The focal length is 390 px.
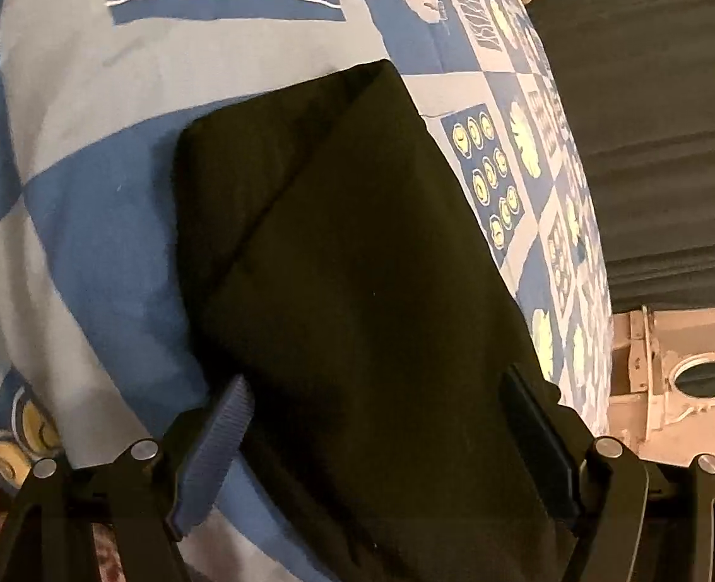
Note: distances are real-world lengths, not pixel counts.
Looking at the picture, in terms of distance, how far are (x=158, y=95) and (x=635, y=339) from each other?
10.753 ft

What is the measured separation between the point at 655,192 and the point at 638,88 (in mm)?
828

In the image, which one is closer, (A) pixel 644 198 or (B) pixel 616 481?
(B) pixel 616 481

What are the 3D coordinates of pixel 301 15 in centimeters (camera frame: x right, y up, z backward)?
(-3.3, 15.0, -17.3)

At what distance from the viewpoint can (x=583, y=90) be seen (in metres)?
2.235

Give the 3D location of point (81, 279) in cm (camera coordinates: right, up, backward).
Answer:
(-8.1, 0.2, -9.2)

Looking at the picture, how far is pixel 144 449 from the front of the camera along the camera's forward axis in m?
0.072

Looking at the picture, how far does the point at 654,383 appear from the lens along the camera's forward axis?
2271 mm

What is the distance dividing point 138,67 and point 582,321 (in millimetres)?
896

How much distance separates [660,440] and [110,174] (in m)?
3.123

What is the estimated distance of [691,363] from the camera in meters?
2.336

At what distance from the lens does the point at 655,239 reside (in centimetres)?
247.2

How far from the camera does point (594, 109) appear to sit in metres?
2.265

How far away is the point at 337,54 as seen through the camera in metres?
0.195

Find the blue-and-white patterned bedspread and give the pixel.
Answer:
[79, 199]

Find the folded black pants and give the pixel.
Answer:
(356, 257)

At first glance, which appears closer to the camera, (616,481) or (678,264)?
(616,481)

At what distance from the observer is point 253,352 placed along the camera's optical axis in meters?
0.123

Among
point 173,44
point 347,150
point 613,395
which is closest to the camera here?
point 173,44
